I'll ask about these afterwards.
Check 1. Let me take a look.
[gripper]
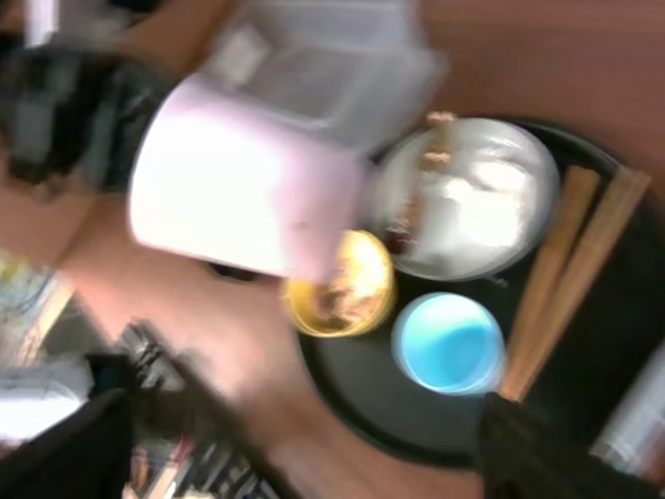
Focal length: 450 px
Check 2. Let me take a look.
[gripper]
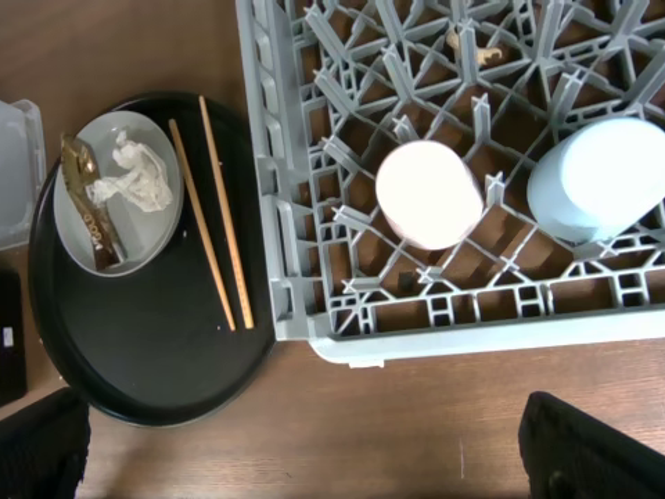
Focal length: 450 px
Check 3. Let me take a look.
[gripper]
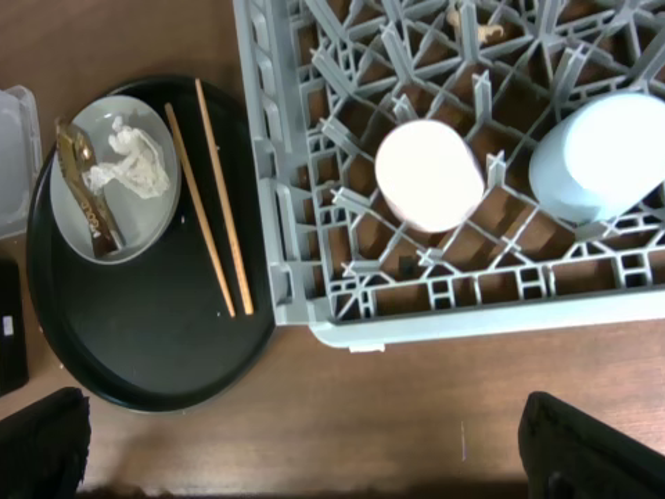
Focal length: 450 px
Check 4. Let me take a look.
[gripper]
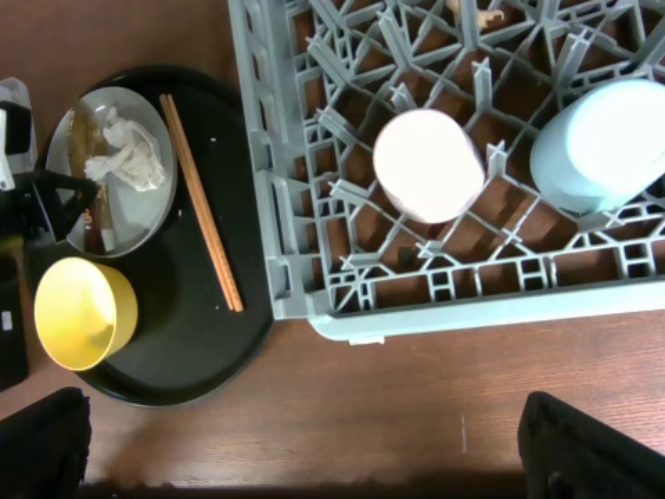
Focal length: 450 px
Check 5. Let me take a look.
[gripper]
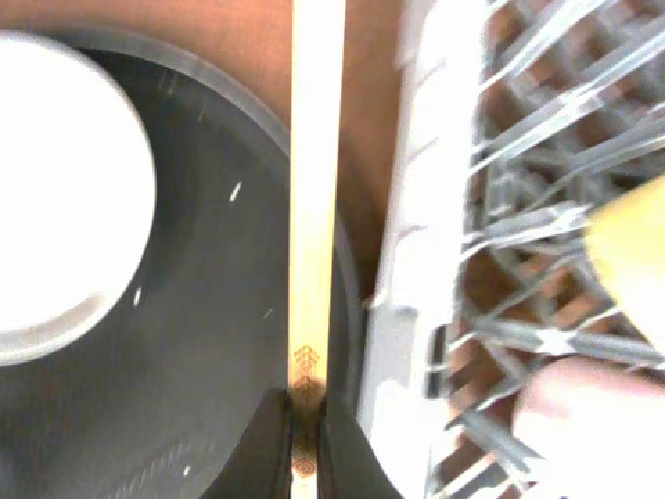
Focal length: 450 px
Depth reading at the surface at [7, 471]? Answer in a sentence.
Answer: That's 23.5 cm.
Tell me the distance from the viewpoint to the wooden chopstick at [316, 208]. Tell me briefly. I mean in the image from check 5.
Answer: Estimated at 7.8 cm.
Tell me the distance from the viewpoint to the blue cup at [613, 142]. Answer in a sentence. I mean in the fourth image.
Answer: The blue cup at [613, 142] sits about 25.0 cm away.
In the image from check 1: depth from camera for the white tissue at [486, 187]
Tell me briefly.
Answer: Estimated at 44.8 cm.
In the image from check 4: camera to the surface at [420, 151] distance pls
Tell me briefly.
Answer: Estimated at 28.2 cm.
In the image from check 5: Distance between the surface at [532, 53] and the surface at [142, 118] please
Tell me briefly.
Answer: Roughly 21.8 cm in a straight line.
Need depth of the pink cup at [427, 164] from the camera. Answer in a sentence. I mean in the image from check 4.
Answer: That's 28.1 cm.
